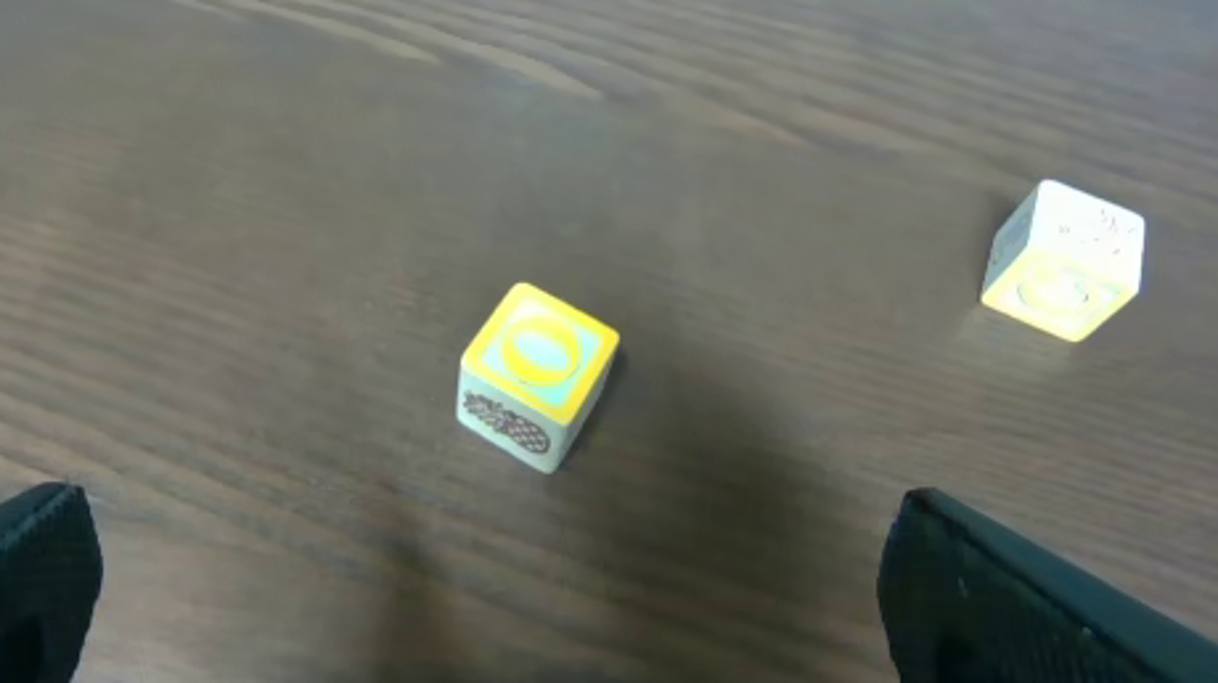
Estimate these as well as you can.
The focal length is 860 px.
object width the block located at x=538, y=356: 3.1 cm
